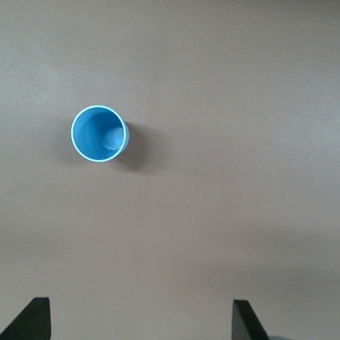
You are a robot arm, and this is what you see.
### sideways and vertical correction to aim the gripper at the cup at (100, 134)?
3.8 inches to the left, 4.7 inches up

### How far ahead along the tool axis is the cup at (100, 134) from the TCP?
15.3 inches

